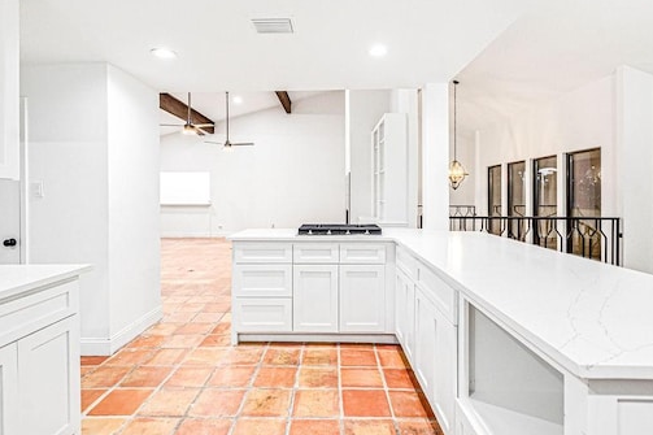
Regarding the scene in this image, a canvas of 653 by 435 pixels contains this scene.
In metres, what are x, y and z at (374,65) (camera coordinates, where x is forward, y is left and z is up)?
(3.40, -0.36, 1.14)

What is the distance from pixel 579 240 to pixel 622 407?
606 centimetres

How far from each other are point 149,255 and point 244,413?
6.60 feet

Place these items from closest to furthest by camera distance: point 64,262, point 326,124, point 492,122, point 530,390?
point 530,390, point 64,262, point 492,122, point 326,124

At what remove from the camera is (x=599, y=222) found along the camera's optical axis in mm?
5595

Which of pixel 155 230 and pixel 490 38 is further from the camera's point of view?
pixel 155 230

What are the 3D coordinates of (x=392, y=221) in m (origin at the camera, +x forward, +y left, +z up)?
(4.56, -0.66, -0.04)

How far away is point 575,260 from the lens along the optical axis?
7.17 ft

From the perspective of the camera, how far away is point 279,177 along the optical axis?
1194cm

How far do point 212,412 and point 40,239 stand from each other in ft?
6.34

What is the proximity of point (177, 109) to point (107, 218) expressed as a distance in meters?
7.02

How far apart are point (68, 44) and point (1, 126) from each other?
1.12 meters

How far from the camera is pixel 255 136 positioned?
1197cm

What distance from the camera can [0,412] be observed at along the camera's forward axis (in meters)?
1.57

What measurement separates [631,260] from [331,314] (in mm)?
3675

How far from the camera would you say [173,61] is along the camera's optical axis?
3292 mm

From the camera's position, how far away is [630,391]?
0.91 meters

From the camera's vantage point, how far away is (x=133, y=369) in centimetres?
315

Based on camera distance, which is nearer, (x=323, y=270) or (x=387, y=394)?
(x=387, y=394)

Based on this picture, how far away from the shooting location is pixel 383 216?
15.7 feet

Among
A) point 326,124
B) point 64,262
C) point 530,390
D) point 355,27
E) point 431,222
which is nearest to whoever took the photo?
point 530,390

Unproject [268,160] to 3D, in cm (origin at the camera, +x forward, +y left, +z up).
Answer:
(1196, 153, 150)
